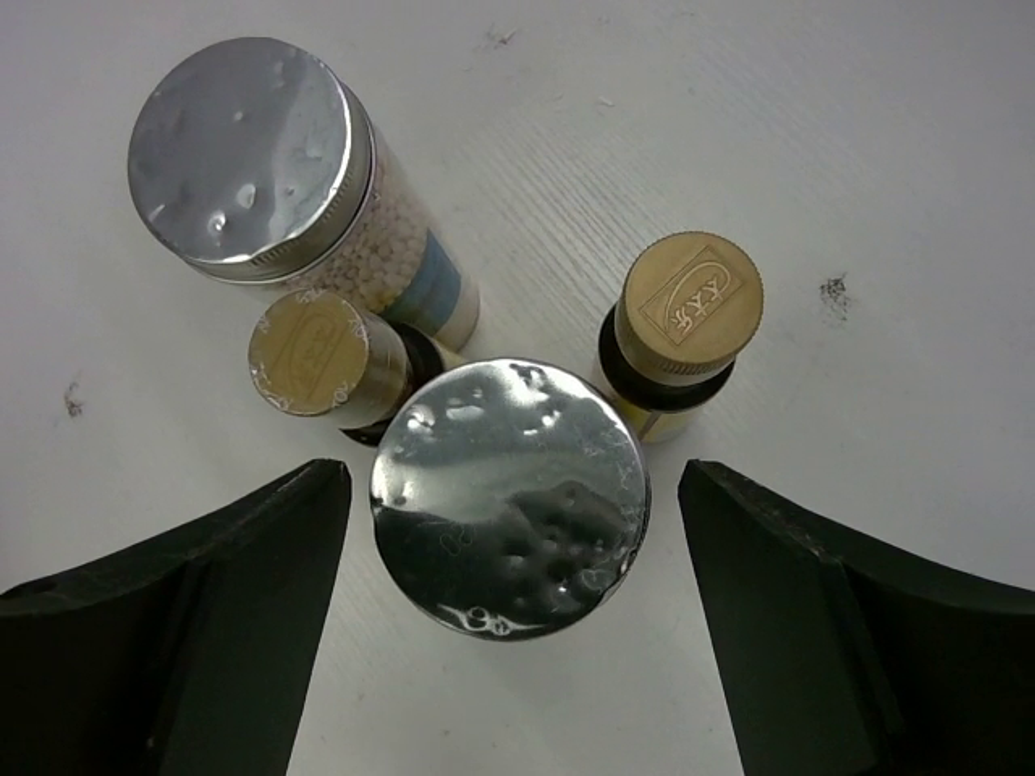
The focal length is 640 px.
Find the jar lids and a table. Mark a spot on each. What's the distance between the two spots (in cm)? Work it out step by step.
Jar lids: at (510, 497), depth ~ 12.7 cm
Table: at (906, 146), depth ~ 27.1 cm
Gap across the image ~ 21.1 cm
Depth gap = 27.1 - 12.7 = 14.4 cm
Distance = sqrt(gap across the image**2 + depth gap**2) = sqrt(21.1**2 + 14.4**2) = 25.5 cm
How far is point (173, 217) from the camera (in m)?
0.144
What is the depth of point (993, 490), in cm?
24.9
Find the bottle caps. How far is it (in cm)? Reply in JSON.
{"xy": [692, 303], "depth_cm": 12.5}
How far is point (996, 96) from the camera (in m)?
0.269
